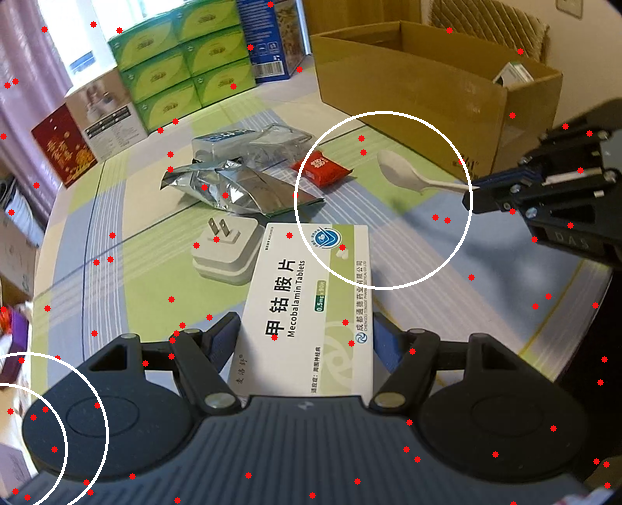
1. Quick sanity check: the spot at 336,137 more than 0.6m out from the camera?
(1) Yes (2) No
(2) No
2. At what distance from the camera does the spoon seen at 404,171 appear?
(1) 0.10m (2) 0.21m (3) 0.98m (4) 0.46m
(2) 0.21m
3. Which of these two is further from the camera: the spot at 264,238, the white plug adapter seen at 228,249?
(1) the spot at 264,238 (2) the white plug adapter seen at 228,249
(2) the white plug adapter seen at 228,249
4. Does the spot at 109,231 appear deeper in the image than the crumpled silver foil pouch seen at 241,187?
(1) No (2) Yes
(2) Yes
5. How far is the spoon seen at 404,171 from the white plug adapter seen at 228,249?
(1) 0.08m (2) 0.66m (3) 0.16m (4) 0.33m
(3) 0.16m
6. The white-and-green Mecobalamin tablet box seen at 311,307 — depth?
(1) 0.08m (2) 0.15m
(2) 0.15m
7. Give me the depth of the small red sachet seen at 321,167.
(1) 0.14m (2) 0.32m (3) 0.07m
(2) 0.32m
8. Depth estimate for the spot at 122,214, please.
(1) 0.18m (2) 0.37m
(2) 0.37m
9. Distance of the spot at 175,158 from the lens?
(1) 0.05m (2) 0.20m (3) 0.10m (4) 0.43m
(4) 0.43m
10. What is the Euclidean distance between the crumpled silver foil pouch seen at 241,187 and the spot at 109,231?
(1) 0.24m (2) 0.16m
(1) 0.24m
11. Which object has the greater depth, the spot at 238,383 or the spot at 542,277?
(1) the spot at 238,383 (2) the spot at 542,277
(2) the spot at 542,277
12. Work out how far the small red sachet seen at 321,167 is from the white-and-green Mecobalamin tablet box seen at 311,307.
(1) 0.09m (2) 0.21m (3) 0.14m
(2) 0.21m
